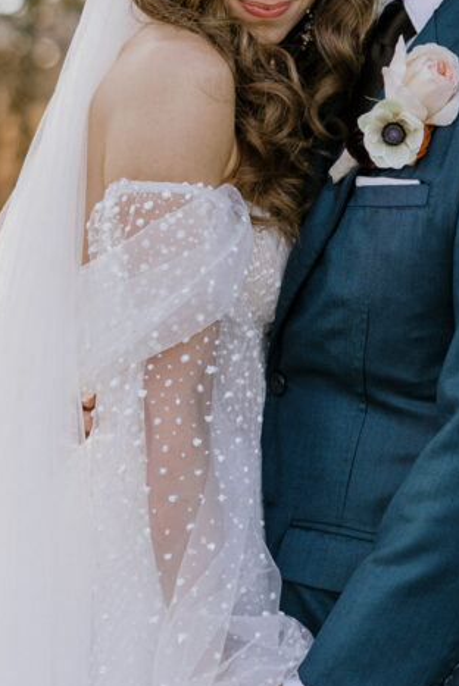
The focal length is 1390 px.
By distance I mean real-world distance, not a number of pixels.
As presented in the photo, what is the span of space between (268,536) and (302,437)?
208 mm

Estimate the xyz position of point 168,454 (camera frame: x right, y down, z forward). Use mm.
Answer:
(-99, 182, 2325)

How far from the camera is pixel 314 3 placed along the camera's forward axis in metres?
2.65

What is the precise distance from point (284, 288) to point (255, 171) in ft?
0.73

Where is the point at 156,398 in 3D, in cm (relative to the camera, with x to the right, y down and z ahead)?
(-12, 9, 233)

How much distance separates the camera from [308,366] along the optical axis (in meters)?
2.34

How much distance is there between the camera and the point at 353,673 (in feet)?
6.68

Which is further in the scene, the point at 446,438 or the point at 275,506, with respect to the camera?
the point at 275,506

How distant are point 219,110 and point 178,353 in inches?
16.1

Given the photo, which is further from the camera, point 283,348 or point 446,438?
point 283,348

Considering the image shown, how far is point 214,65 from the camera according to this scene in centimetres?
231

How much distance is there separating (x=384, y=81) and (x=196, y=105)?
314 mm

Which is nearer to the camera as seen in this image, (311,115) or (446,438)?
(446,438)

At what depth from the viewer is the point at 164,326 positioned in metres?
2.28

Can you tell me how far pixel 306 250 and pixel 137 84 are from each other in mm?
393

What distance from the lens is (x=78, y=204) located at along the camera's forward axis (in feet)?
7.91

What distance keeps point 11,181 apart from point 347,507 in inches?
335

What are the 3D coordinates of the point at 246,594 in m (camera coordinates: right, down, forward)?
(0.03, 0.42, 2.36)

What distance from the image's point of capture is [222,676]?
88.9 inches

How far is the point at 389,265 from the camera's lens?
84.6 inches

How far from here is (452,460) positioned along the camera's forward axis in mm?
1959
